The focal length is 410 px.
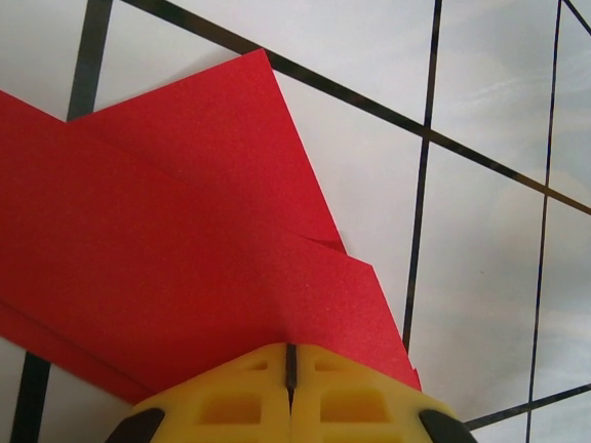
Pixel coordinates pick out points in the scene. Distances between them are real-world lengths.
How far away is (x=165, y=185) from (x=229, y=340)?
0.114ft

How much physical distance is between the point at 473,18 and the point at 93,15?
0.135 meters

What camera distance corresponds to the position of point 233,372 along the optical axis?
3.00 inches

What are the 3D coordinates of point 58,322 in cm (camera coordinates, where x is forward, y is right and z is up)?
(6.6, -3.9, -1.7)

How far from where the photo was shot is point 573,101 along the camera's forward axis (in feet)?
0.705

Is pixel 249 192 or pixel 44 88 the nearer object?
pixel 44 88

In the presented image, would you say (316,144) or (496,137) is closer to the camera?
(316,144)

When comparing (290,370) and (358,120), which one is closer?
(290,370)

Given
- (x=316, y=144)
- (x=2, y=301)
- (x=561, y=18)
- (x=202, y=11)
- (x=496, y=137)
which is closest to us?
(x=2, y=301)

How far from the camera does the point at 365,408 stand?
7.2 centimetres

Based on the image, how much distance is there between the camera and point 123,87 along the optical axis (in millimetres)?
73

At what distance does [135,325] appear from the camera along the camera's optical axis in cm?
7.4

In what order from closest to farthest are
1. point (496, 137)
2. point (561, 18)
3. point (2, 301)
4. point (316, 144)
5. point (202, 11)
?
point (2, 301) < point (202, 11) < point (316, 144) < point (496, 137) < point (561, 18)

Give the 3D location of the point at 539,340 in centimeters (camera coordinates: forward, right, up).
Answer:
(19.2, 11.4, -5.6)

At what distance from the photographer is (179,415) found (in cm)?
6.2

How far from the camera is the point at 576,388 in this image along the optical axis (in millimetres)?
224

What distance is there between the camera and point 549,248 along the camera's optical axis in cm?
19.7

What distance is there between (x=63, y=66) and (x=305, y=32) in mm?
57

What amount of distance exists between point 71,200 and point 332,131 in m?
0.065

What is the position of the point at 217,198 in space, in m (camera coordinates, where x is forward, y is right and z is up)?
(0.082, -0.016, 0.005)

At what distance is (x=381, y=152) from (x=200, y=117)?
0.058 meters

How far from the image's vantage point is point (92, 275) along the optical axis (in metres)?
0.069

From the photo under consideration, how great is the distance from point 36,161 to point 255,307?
0.165ft
